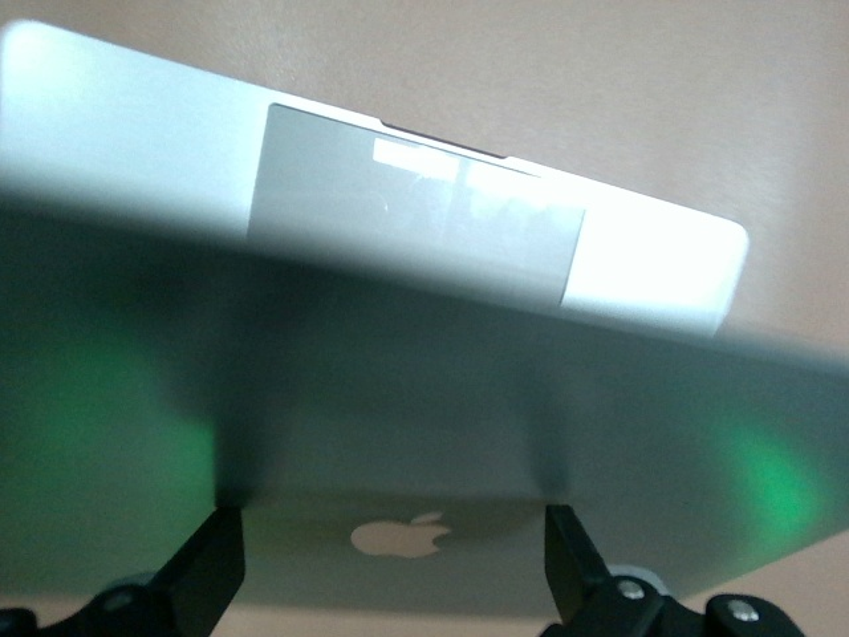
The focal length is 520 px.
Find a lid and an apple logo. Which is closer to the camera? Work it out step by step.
Lid: pixel (425, 398), depth ~ 10.6 cm
Apple logo: pixel (394, 535), depth ~ 16.2 cm
Depths: 10.6 < 16.2
Closer: lid
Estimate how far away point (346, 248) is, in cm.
19.8
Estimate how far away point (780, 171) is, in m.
0.24
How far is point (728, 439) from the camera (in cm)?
12.3
